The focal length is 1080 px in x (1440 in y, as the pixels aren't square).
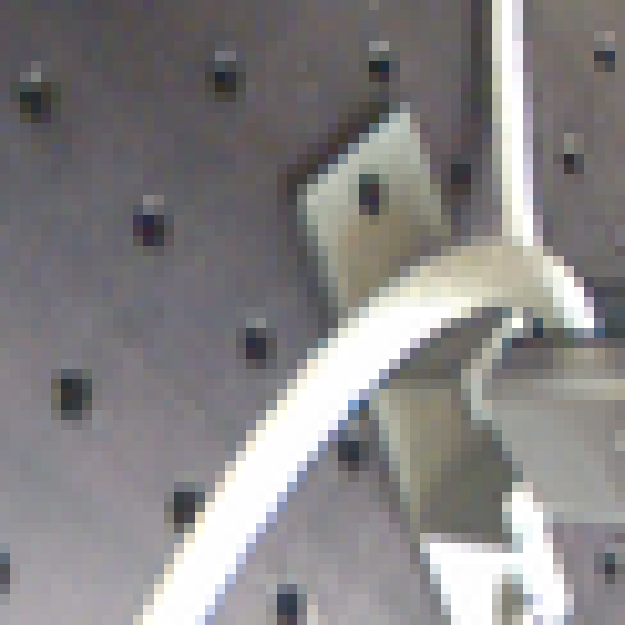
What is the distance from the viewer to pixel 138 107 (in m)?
0.17

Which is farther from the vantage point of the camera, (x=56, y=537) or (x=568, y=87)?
(x=568, y=87)

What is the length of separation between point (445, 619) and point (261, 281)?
0.210 ft

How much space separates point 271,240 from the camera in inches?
7.33

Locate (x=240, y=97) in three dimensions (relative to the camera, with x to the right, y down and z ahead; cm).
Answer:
(-1.2, -2.8, 18.4)

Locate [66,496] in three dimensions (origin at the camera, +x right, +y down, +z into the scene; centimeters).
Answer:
(-3.8, 2.1, 16.2)

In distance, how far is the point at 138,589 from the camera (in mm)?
167

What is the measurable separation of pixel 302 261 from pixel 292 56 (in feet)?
0.09

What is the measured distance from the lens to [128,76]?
171mm

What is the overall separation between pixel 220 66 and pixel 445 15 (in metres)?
0.05

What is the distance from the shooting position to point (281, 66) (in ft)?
0.62

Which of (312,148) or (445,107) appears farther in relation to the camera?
(445,107)

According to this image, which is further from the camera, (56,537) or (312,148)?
(312,148)

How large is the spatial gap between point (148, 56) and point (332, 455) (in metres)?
0.06

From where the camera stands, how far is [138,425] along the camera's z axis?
169 mm

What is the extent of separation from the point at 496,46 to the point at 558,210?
3.3 cm

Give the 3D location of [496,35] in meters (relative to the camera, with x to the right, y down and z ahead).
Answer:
(0.038, -0.043, 0.215)

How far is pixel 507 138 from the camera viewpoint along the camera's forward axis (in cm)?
21.3

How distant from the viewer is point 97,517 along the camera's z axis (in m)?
0.16

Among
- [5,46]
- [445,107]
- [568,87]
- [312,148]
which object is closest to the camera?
[5,46]

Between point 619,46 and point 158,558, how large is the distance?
0.15 m

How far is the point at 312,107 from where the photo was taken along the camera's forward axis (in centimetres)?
19.3

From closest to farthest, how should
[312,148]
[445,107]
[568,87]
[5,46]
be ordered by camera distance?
[5,46], [312,148], [445,107], [568,87]
